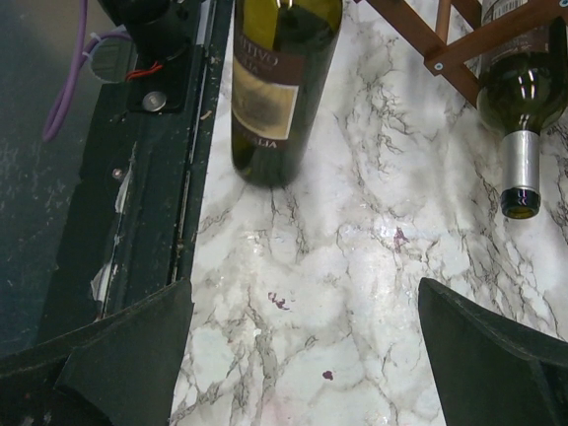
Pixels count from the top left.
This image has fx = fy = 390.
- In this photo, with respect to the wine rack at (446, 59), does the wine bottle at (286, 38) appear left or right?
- left
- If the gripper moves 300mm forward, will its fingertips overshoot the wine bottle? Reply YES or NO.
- YES
